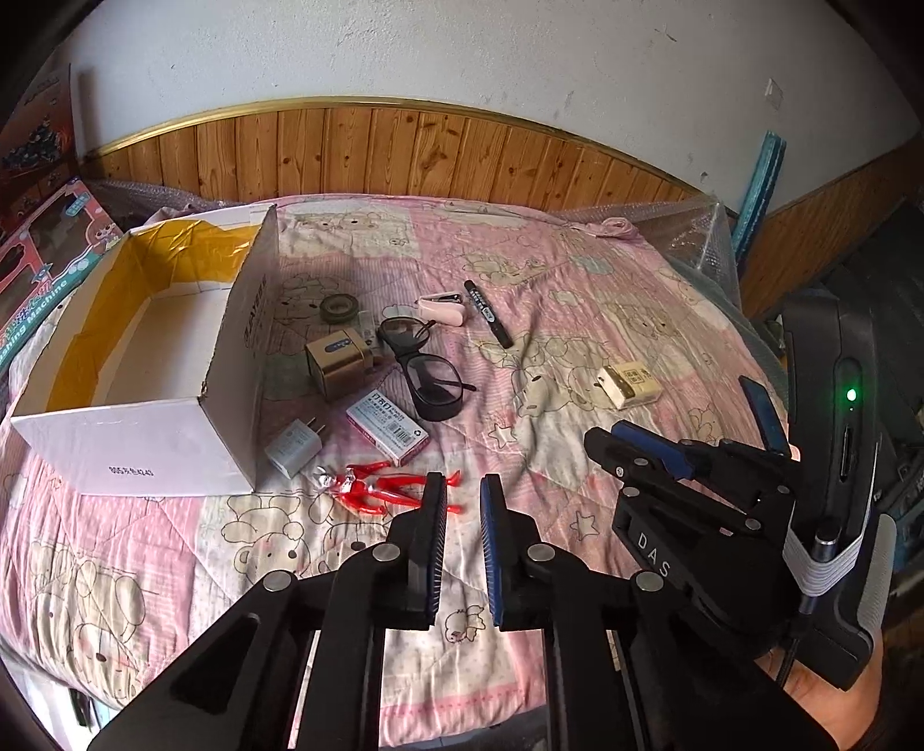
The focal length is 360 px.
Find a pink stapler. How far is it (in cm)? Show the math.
Position in the image: (447, 308)
Endpoints: (418, 309), (465, 309)
Apparent size = 465 - 418 = 47 px
True size: about 5.7 cm
Depth = focal length * true size / apparent size = 360 * 5.7 / 47 = 43.7 cm
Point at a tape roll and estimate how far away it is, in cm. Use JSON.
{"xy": [338, 308], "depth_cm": 41.1}
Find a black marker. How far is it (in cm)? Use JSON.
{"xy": [473, 290], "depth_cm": 47.3}
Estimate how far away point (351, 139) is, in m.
0.533
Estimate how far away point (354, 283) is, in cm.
45.2
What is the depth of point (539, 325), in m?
0.470
